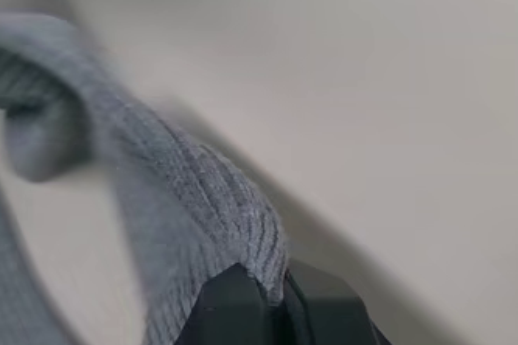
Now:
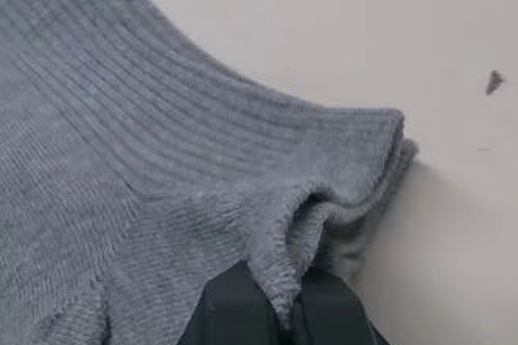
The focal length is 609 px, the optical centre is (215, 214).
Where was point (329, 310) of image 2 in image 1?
on the gripper
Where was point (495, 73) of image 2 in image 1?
out of view
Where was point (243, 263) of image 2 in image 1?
on the gripper
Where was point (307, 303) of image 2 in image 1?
on the gripper
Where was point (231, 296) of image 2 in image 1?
on the gripper
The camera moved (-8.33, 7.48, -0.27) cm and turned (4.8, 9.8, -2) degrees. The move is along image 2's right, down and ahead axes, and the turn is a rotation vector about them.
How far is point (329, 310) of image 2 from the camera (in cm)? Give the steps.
Match in image 1: it moves with the camera, so can't triangulate
Depth ≈ 7.4 cm
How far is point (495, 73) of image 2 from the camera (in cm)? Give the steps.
Match in image 1: out of view, so can't triangulate
Depth ≈ 13.4 cm
